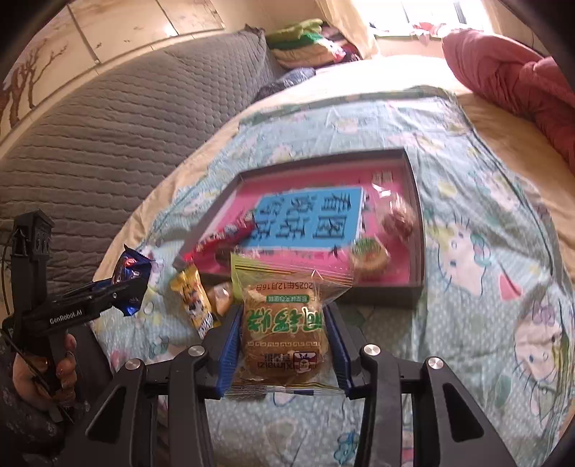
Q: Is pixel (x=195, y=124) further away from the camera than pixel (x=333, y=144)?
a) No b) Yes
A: b)
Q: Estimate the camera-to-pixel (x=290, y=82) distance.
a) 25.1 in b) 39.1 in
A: b)
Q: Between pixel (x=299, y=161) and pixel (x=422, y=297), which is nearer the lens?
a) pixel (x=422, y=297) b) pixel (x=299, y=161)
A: a)
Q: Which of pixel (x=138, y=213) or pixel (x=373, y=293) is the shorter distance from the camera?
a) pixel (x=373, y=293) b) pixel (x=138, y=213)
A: a)
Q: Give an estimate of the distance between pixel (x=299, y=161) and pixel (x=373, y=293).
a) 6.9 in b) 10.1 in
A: b)
